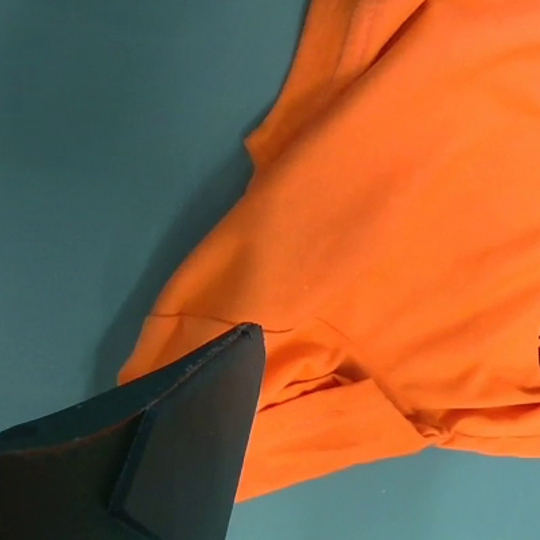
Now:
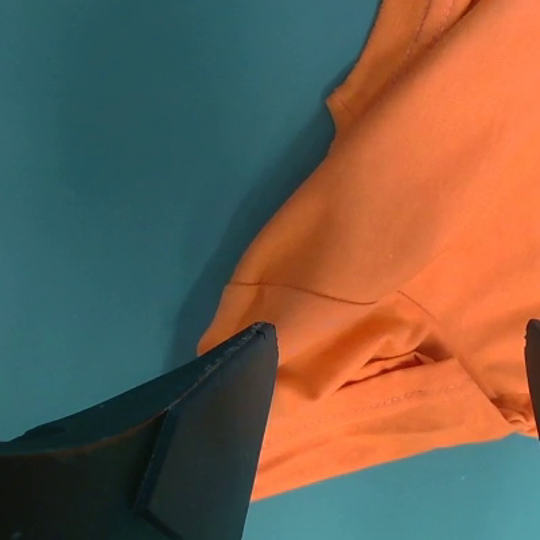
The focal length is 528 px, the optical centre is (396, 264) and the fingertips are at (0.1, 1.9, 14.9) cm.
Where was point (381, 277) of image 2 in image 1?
[297, 306]
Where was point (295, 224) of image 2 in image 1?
[213, 258]
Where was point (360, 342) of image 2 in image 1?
[279, 367]
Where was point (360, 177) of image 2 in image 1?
[276, 213]
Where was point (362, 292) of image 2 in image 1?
[280, 321]
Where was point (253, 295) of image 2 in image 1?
[174, 326]
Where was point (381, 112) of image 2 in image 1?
[297, 152]
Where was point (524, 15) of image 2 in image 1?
[429, 64]
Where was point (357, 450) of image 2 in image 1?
[279, 469]
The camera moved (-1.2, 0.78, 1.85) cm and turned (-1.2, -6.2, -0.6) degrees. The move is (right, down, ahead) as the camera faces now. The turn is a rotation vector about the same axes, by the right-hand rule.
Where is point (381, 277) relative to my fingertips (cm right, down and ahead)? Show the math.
Same point in image 1: (297, 306)
Lens distortion: small
Corrected for the turn = (297, 306) rotated by (1.2, 6.2, 0.6) degrees = (355, 294)
Shift in x = 355 - 381 = -26 px
Pixels from centre = 355 - 396 = -41 px
Depth = (focal length · move right - pixels from centre · move ahead) / shift = (528 · (-1.2) - (-41) · 1.85) / (-26) = (-633.6 - (-75.85)) / (-26) = -557.75 / (-26) = 21.5 cm
Right of the camera = (x - centre x) · depth / focal length = (381 - 396) · 21.5 / 528 = -0.6 cm
Down from the camera = (y - centre y) · depth / focal length = (277 - 264) · 21.5 / 528 = 0.5 cm
Offset = (right, down, depth) - fingertips = (-0.6, 0.5, 21.5) - (0.1, 1.9, 14.9) = (-0.7, -1.4, 6.6) cm
Between the fingers? no
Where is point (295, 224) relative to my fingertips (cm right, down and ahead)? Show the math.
Same point in image 1: (213, 258)
Lens distortion: small
Corrected for the turn = (213, 258) rotated by (1.2, 6.2, 0.6) degrees = (275, 246)
Shift in y = 246 - 224 = 22 px
Pixels from centre = 246 - 264 = -18 px
Depth = (focal length · move down - pixels from centre · move ahead) / shift = (528 · 0.78 - (-18) · 1.85) / 22 = (411.84 - (-33.3)) / 22 = 445.14 / 22 = 20.2 cm
Right of the camera = (x - centre x) · depth / focal length = (295 - 396) · 20.2 / 528 = -3.9 cm
Down from the camera = (y - centre y) · depth / focal length = (224 - 264) · 20.2 / 528 = -1.5 cm
Offset = (right, down, depth) - fingertips = (-3.9, -1.5, 20.2) - (0.1, 1.9, 14.9) = (-4.0, -3.4, 5.3) cm
Between the fingers? no
